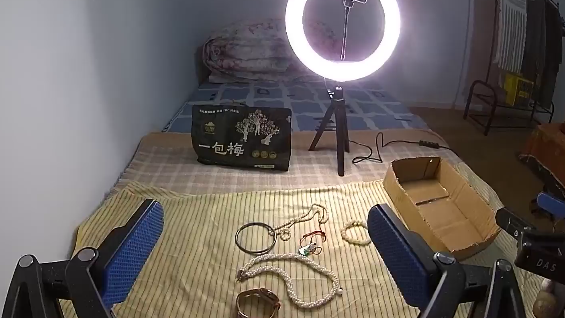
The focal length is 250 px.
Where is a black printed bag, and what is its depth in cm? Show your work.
Position in the image: (236, 135)
Endpoints: (191, 132), (290, 139)
Apparent size = √((290 − 191)² + (139 − 132)²) = 99 px
True size ≈ 23.4 cm
Distance from the camera = focal length × true size / apparent size = 250 × 23.4 / 99 = 59.1 cm
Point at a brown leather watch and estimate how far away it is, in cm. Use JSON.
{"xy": [265, 295], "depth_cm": 28.7}
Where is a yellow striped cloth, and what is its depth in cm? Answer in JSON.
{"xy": [178, 311], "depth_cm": 26.6}
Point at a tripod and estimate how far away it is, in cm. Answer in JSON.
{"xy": [337, 108], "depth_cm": 55.0}
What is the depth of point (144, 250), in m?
0.088
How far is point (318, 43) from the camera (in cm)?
49.3
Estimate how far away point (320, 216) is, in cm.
43.6
